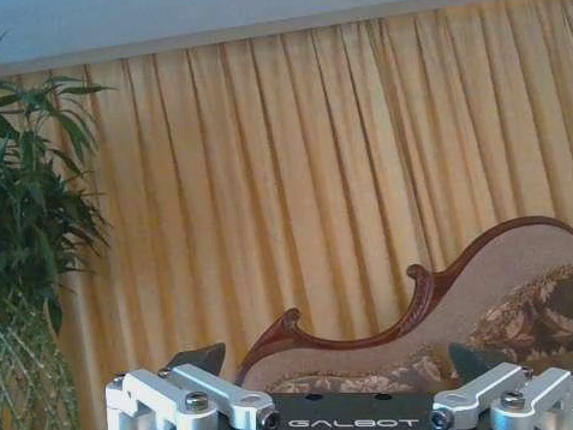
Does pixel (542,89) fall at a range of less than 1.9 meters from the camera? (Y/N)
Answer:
N.
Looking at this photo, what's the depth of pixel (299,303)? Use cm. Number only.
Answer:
242.5
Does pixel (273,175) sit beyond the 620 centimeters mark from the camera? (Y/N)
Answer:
N.
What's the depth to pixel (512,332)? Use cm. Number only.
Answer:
165.0
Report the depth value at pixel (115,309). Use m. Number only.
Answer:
2.412
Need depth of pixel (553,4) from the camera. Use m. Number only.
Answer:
2.707
